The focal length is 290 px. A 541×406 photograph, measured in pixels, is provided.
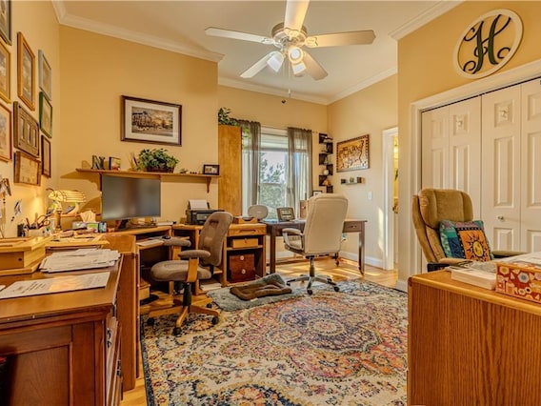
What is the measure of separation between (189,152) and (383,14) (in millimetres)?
2596

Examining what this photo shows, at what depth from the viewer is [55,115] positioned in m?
2.85

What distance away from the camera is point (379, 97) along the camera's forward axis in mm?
4245

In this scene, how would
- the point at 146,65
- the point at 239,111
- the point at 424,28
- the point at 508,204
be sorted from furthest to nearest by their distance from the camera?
the point at 239,111
the point at 146,65
the point at 424,28
the point at 508,204

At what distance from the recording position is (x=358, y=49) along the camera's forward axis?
3.46 metres

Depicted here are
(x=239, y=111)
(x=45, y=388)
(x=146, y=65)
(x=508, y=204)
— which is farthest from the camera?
(x=239, y=111)

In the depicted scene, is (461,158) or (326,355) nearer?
(326,355)

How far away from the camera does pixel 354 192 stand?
4801mm

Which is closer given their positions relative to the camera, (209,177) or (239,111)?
(209,177)

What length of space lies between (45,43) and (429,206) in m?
3.27

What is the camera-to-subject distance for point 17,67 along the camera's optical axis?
1705 millimetres

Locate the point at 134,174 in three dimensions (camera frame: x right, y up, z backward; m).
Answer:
(-1.52, 0.32, -3.31)

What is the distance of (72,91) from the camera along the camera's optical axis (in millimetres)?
3036

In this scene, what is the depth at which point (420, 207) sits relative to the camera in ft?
6.68

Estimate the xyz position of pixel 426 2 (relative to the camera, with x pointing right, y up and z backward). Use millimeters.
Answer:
(1453, 1867, -2634)

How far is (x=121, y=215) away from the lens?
2.82 m

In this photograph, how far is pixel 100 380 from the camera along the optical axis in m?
0.73

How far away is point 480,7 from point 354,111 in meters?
2.39

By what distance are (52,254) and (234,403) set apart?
3.65 feet

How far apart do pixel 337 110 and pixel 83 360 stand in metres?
5.16

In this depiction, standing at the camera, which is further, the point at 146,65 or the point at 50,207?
the point at 146,65

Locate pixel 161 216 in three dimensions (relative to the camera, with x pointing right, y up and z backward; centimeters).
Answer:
(-129, -16, -349)

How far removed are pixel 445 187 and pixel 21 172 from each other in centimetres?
336
